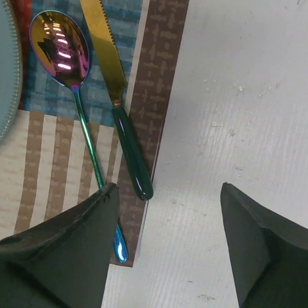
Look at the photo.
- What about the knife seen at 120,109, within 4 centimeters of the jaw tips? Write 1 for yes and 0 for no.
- 0
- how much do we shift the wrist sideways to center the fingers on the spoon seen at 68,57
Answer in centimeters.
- Left: 7.3 centimeters
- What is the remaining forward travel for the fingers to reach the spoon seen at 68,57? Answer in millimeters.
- Approx. 99 millimeters
